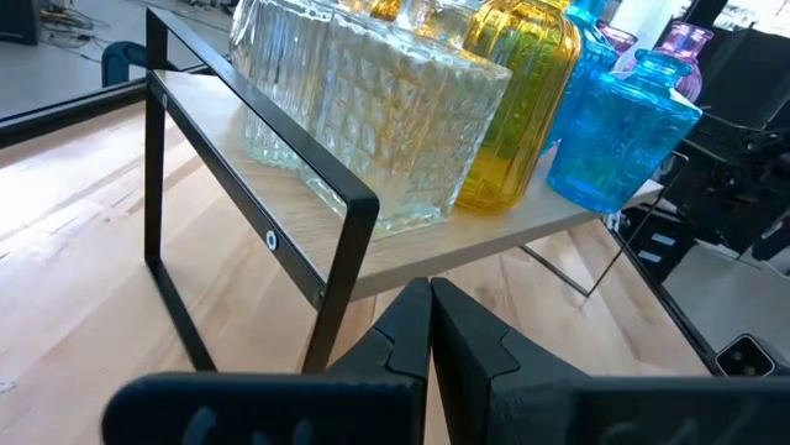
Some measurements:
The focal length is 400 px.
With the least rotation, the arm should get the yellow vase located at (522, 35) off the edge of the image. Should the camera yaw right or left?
left
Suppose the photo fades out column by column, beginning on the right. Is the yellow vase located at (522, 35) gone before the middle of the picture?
yes
